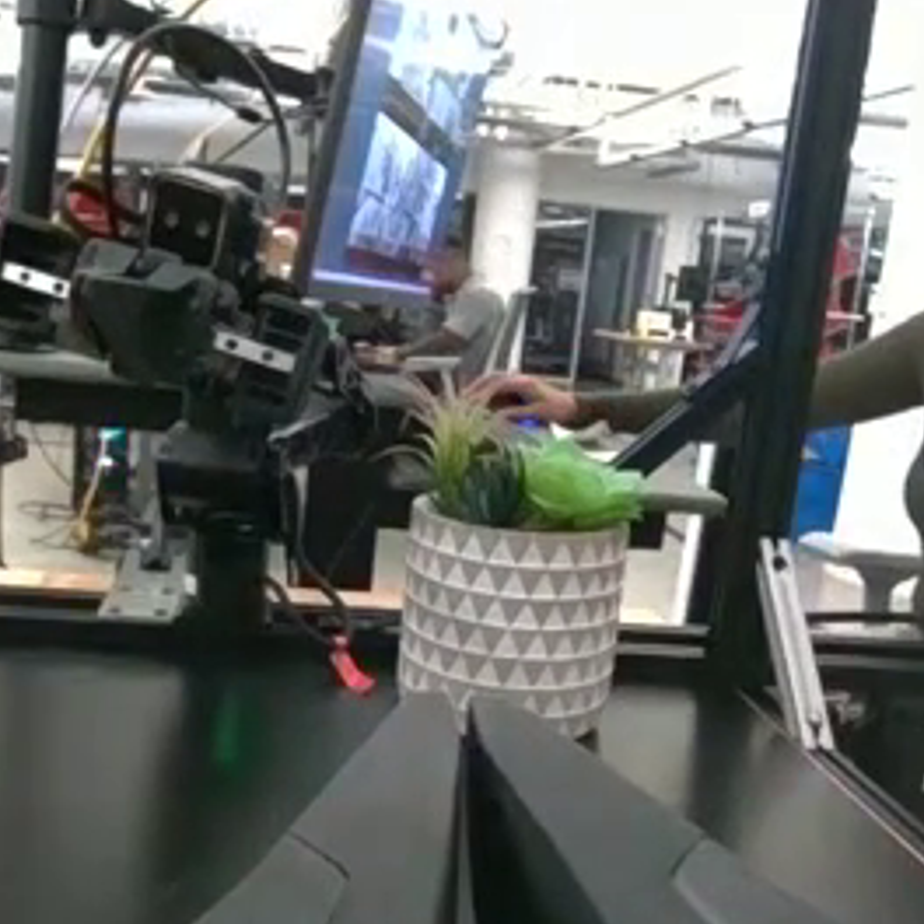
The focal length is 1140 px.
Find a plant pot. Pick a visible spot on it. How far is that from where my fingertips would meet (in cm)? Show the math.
Where the fingertips would meet: pixel (465, 740), depth ≈ 11.0 cm
Plant pot: pixel (509, 589), depth ≈ 61.4 cm
Ahead = object depth - fingertip depth = 61.4 - 11.0 = 50.4 cm
Right of the fingertips ≈ 7.0 cm
Down from the fingertips ≈ 0.6 cm
Total distance = √(ahead² + right² + down²) = √(50.4² + 7.0² + 0.6²) = 50.9 cm
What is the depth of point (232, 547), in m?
0.729
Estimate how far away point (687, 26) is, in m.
3.545
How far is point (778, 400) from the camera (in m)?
0.733
